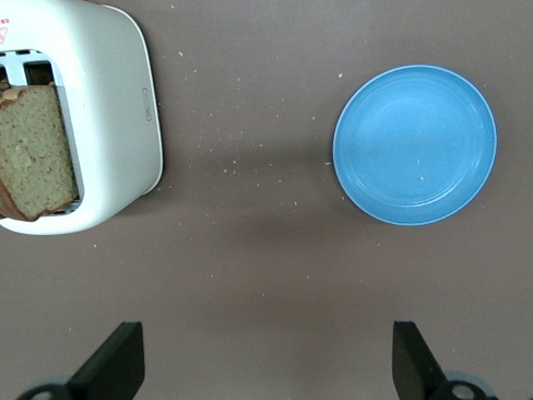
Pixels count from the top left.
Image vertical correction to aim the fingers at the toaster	up
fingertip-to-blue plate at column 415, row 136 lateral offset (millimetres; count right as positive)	159
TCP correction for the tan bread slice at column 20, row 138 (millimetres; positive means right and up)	[-211, 73]
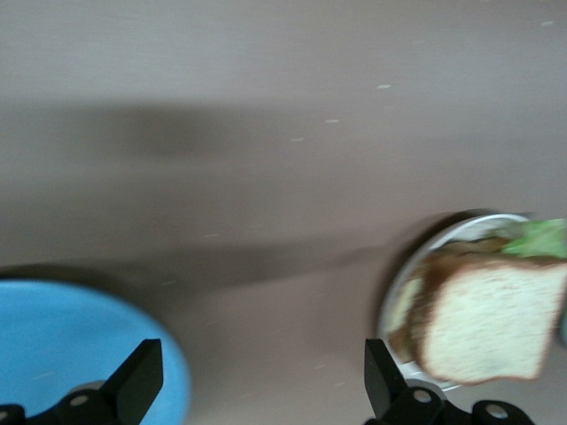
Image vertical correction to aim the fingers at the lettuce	up
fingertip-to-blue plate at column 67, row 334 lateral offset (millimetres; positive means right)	-135
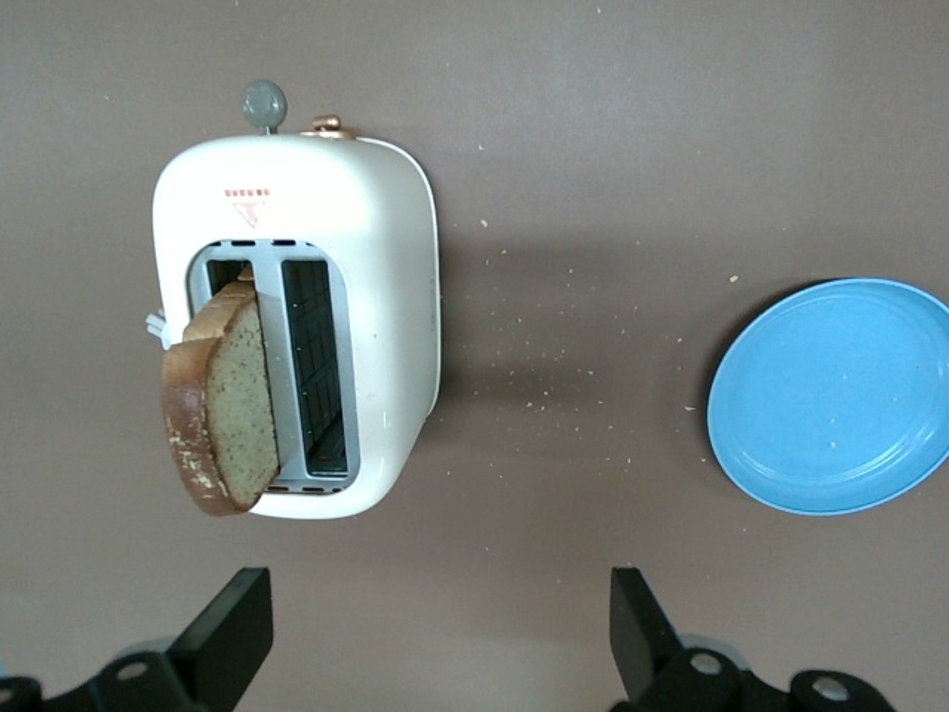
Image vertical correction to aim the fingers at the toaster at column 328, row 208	up
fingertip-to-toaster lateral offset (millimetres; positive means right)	-66
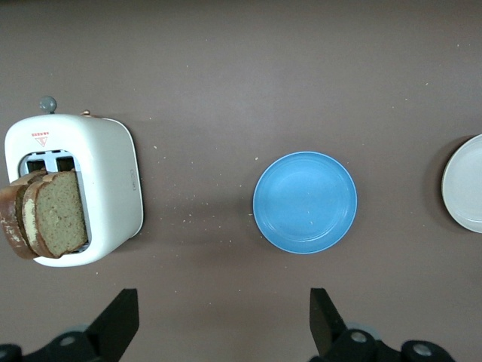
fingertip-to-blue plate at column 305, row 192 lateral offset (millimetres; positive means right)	130
